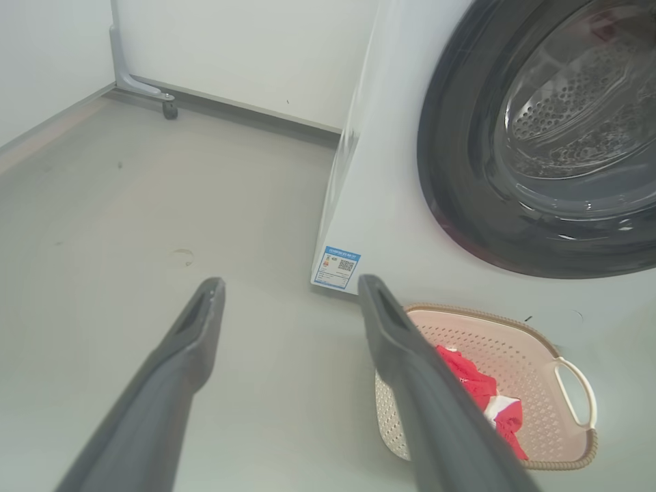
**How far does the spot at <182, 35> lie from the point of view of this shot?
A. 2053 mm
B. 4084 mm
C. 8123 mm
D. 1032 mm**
D

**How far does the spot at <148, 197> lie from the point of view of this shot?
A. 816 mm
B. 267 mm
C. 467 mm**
A

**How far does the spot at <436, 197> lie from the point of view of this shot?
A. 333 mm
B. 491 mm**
B

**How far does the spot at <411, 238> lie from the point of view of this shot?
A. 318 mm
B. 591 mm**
B

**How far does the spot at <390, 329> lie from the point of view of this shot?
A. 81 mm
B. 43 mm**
A

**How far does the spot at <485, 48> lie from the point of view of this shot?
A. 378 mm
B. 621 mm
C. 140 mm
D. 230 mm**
A

